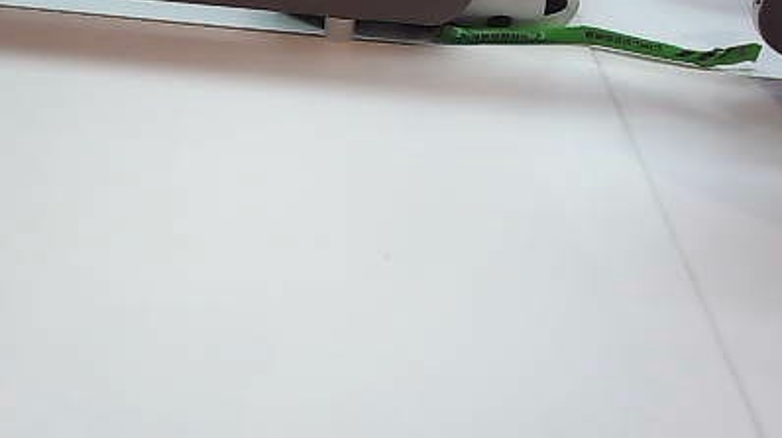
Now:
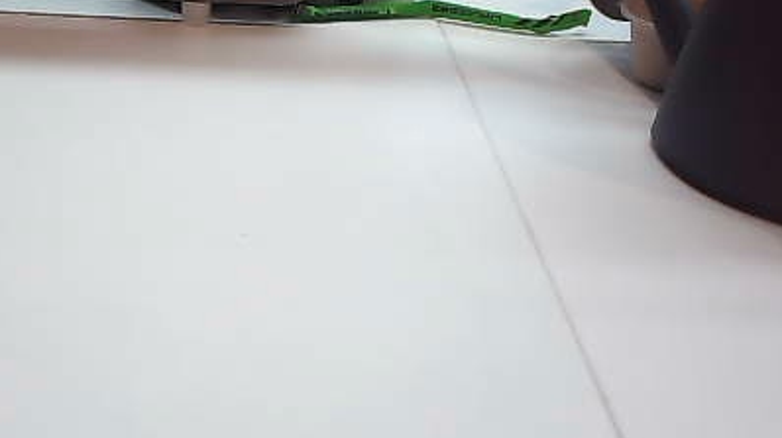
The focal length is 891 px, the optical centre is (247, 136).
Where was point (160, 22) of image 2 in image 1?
[302, 36]
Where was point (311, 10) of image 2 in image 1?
[457, 31]
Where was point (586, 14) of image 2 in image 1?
[755, 49]
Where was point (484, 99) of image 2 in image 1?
[641, 132]
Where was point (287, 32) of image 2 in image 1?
[432, 53]
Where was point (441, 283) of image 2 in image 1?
[593, 322]
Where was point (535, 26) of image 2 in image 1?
[698, 59]
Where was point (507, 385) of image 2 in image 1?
[665, 436]
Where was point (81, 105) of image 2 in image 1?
[226, 114]
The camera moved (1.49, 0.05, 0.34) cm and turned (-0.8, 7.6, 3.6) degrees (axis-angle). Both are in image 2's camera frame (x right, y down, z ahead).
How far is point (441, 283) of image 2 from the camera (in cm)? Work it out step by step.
Match in image 1: (593, 322)
Lens distortion: small
Corrected for the turn = (593, 322) rotated by (0.8, -7.6, -3.6) degrees = (472, 284)
Disparity in x = 472 - 441 = 31 px
Pixels from centre = 472 - 247 = 225 px
Depth = (focal length * move right - pixels from centre * move ahead) / disparity = (891 * 1.49 - 225 * 0.34) / 31 = (1327.59 - 76.5) / 31 = 1251.09 / 31 = 40.4 cm
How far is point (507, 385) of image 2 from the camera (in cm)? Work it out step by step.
Match in image 1: (665, 436)
Lens distortion: small
Corrected for the turn = (665, 436) rotated by (0.8, -7.6, -3.6) degrees = (543, 385)
Disparity in x = 543 - 507 = 36 px
Pixels from centre = 543 - 247 = 296 px
Depth = (focal length * move right - pixels from centre * move ahead) / disparity = (891 * 1.49 - 296 * 0.34) / 36 = (1327.59 - 100.64) / 36 = 1226.95 / 36 = 34.1 cm
